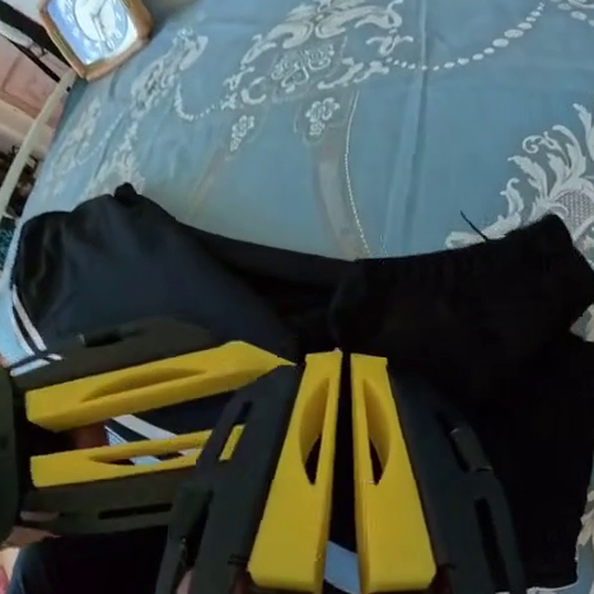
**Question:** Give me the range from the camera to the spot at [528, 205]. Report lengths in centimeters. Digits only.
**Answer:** 24.0

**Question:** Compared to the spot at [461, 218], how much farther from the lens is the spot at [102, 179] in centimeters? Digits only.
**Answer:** 42.0

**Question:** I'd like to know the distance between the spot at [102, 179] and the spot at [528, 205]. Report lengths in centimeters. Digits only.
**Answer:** 75.7

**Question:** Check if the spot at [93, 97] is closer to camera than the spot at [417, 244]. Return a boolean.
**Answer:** false

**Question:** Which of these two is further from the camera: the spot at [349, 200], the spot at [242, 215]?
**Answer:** spot at [242, 215]

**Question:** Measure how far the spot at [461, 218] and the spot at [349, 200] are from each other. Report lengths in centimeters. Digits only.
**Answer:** 10.7

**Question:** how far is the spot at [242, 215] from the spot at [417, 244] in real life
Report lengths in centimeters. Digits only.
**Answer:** 20.8

